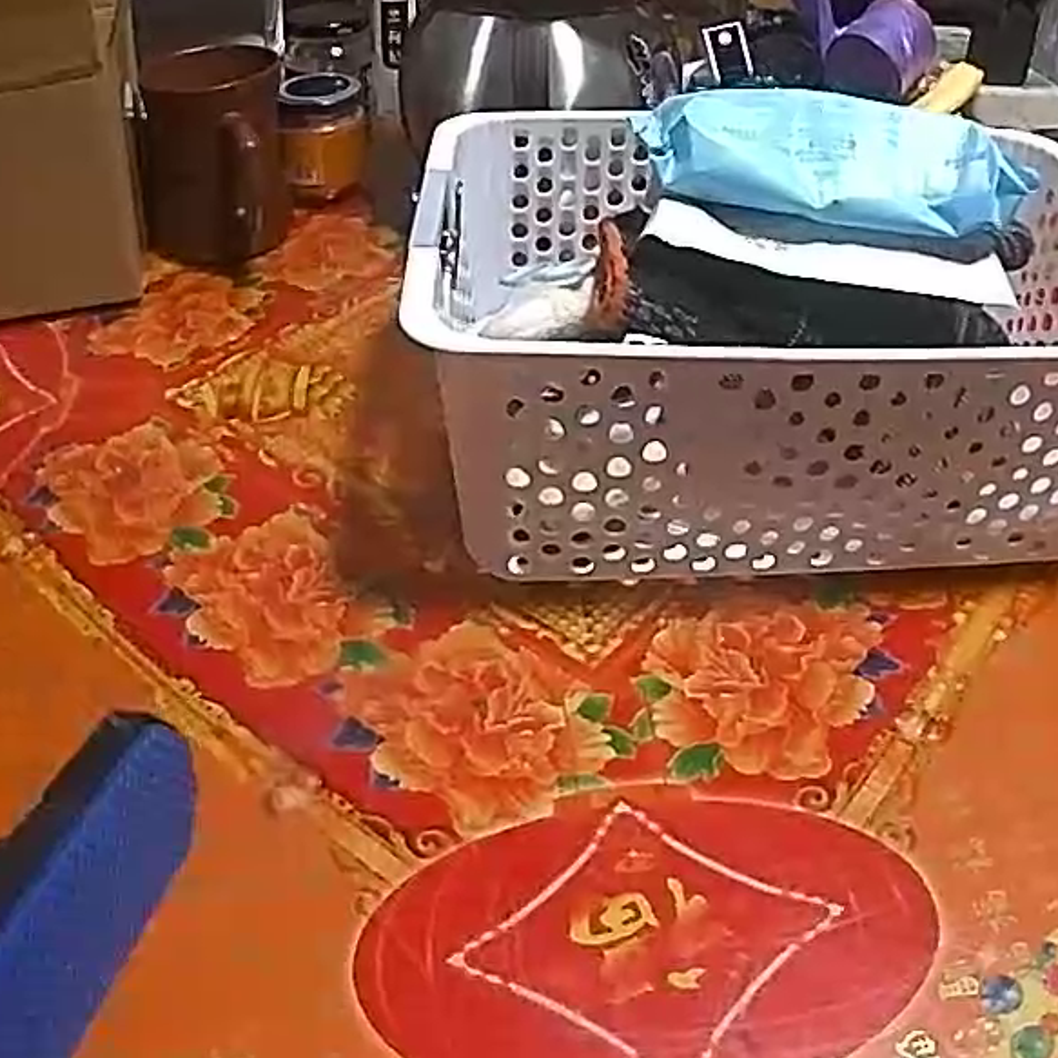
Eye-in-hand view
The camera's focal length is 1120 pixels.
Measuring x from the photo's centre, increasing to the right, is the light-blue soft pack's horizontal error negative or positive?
Positive.
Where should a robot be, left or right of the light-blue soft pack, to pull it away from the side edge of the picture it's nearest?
Left.
